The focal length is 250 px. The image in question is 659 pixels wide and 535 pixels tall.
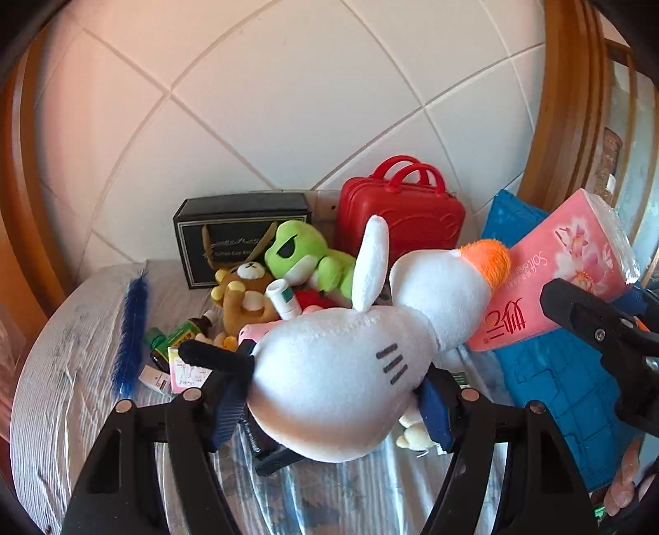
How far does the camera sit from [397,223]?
0.490 meters

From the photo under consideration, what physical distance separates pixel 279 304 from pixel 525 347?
1.358 ft

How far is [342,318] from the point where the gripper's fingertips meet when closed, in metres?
0.049

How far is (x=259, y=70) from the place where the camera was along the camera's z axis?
1.244ft

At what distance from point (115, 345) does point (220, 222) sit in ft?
1.103

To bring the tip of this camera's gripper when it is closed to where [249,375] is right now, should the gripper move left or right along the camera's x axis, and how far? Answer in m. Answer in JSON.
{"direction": "left", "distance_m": 0.028}

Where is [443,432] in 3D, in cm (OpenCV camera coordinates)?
(3.7, 4.9, 6.3)

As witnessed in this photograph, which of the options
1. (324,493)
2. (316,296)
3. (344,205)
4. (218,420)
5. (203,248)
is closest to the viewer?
(218,420)

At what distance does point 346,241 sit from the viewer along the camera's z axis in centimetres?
53.3

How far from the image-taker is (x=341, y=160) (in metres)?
0.555

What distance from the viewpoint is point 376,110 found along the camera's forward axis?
48.8 cm

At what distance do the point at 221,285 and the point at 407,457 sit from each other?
1.321 ft

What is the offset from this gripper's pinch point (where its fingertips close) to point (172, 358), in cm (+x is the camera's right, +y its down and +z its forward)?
(-22.7, 8.2, 17.8)

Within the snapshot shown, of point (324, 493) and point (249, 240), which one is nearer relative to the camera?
point (324, 493)

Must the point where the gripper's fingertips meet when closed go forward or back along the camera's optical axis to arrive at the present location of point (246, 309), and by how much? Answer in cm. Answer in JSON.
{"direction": "forward", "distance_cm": 25.6}

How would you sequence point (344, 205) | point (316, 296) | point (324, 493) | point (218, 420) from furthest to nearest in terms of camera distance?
point (344, 205) > point (316, 296) > point (324, 493) > point (218, 420)

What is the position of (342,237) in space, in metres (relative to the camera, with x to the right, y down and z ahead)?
(0.031, -0.090, 0.543)

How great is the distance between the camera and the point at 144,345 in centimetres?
36.5

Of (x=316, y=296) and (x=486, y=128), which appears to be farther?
(x=486, y=128)

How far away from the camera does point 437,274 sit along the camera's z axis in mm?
93

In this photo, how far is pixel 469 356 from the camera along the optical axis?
44.3 centimetres

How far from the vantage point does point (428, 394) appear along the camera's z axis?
3.07 inches

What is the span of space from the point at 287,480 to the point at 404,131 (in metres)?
0.733

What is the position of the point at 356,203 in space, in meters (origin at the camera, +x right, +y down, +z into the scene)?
(0.056, -0.147, 0.478)

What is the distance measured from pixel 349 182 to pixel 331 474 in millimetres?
532

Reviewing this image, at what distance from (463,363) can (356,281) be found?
457 mm

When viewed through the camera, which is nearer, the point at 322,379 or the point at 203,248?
the point at 322,379
